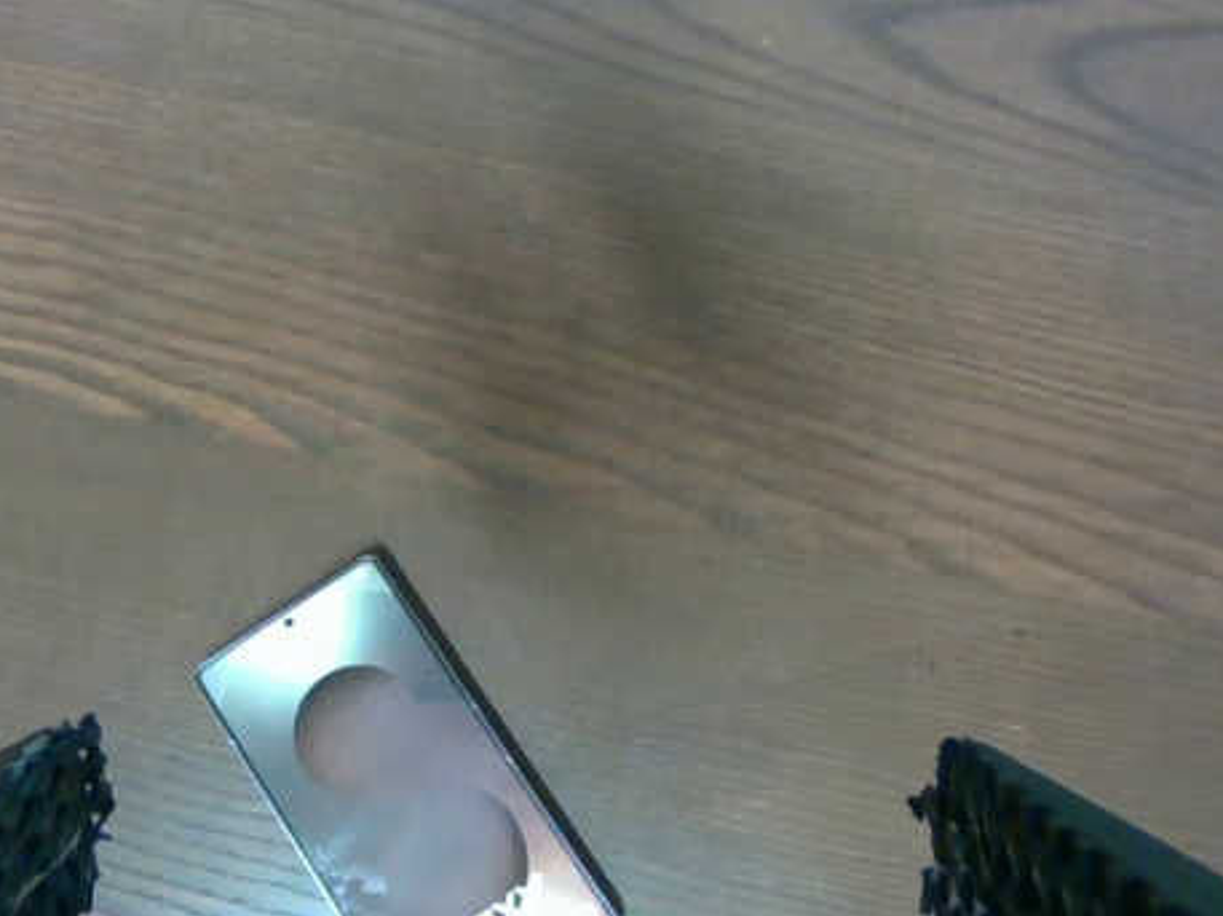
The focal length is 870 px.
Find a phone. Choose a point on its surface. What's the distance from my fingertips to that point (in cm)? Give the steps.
Where the fingertips would meet: at (525, 789), depth ≈ 9.5 cm
Phone: at (440, 850), depth ≈ 30.1 cm
Forward = object depth - fingertip depth = 30.1 - 9.5 = 20.6 cm
Right of the fingertips ≈ -3.2 cm
Down from the fingertips ≈ 9.4 cm
Total distance = √(forward² + right² + down²) = √(20.6² + (-3.2)² + 9.4²) = 22.9 cm
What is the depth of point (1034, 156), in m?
0.39
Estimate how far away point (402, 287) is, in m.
0.35
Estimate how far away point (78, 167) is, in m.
0.36
